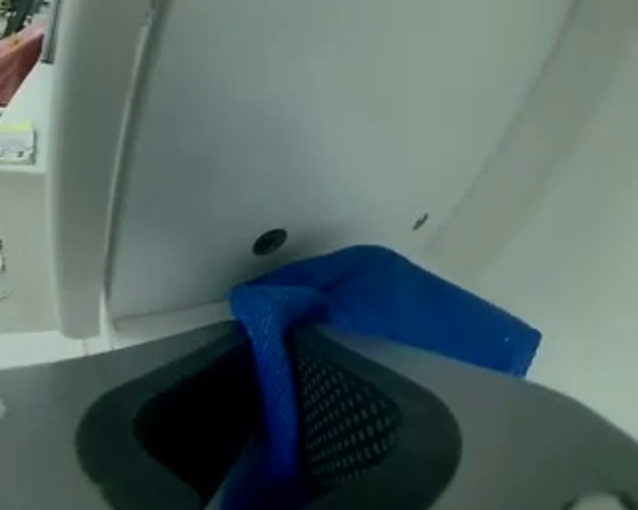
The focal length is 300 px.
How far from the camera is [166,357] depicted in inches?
3.02

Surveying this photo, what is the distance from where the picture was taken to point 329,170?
0.111 metres

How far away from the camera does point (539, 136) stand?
184 millimetres

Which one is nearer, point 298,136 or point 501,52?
point 298,136

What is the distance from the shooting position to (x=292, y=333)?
104 mm

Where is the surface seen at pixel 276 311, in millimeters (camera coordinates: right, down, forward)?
(-14, 19, 103)

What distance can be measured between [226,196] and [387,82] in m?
0.070

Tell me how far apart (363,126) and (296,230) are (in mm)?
50

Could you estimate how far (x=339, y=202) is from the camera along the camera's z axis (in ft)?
0.430

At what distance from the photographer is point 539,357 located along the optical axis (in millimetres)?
211

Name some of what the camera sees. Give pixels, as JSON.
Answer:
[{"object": "soft blue cloth", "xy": [397, 299]}]

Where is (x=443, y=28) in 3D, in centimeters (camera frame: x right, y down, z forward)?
(5.2, -8.5, 9.3)

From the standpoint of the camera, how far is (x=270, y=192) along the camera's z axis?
0.101 metres

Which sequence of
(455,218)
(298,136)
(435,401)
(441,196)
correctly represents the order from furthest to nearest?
(455,218), (441,196), (298,136), (435,401)

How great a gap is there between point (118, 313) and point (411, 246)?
0.199 meters

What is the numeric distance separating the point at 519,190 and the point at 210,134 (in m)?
0.222

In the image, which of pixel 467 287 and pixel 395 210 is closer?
pixel 395 210

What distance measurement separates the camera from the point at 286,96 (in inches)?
3.01
